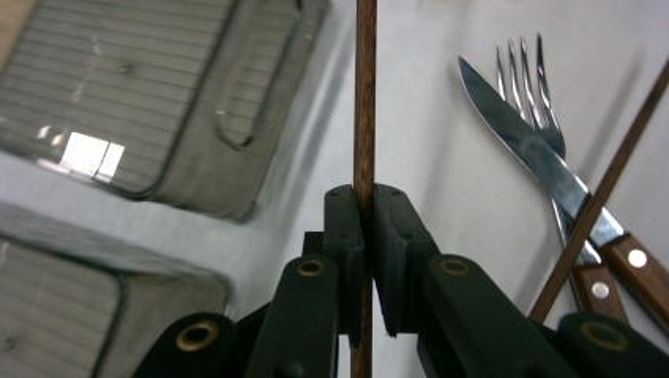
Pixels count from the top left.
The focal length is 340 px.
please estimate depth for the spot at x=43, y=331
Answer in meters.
About 0.121 meters
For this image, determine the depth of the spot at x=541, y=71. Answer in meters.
About 0.171 meters
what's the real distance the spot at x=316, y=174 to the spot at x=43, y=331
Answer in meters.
About 0.129 meters
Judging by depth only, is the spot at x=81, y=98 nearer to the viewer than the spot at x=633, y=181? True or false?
False
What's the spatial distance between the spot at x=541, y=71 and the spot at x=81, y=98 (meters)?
About 0.290 meters
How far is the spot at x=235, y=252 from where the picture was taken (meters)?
About 0.187 meters
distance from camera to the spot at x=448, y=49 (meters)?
About 0.185 meters
